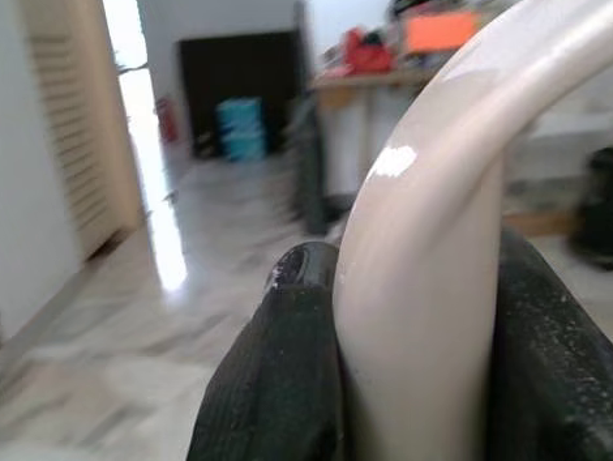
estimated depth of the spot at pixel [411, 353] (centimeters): 6
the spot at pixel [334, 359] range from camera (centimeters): 6
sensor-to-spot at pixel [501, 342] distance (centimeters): 6
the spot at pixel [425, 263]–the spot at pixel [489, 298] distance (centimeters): 1
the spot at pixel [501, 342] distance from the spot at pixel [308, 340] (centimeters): 2
